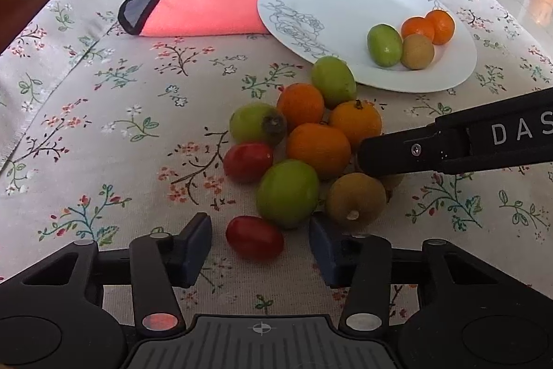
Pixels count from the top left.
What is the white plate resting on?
A floral tablecloth
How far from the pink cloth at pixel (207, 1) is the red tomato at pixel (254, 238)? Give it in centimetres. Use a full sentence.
A string stretched from the red tomato at pixel (254, 238) to the pink cloth at pixel (207, 1) would measure 22.3 centimetres.
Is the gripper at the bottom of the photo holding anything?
No, its black jaws are open, with a small red oval fruit between them.
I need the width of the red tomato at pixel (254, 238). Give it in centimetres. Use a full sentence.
To fit around the red tomato at pixel (254, 238), the fingers should spread 2.7 centimetres.
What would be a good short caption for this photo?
Robot gripper reaching for colourful fruit on a table
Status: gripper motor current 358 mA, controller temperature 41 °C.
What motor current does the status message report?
358 mA
